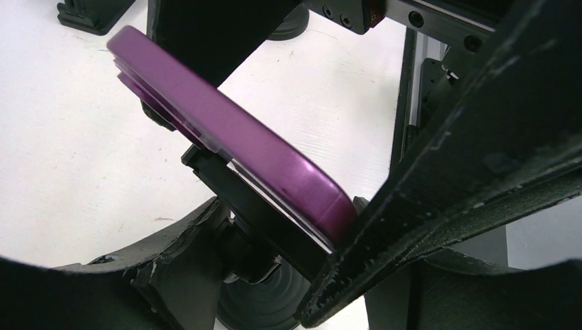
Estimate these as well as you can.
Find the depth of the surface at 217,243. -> 11.9 centimeters.
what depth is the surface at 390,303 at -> 9.0 centimeters.
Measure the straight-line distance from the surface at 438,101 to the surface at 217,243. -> 38.4 centimeters.
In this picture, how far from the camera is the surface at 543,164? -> 3.7 centimeters.
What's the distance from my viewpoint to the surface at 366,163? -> 37.7 centimeters.
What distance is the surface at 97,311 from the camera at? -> 5.4 centimeters.
